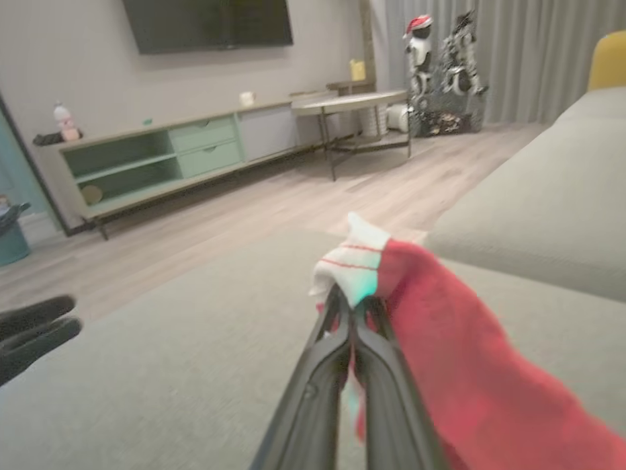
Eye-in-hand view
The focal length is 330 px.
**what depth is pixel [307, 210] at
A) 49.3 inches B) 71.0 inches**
B) 71.0 inches

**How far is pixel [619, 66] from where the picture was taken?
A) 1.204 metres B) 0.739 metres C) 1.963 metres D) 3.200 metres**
C) 1.963 metres

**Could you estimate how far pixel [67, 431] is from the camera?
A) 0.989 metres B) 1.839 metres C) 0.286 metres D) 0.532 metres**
C) 0.286 metres

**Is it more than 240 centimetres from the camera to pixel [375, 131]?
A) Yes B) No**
A) Yes

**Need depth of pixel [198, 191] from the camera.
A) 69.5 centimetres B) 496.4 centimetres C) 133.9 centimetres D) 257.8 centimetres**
D) 257.8 centimetres

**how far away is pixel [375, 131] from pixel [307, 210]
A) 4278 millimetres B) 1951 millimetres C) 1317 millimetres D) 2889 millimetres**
B) 1951 millimetres

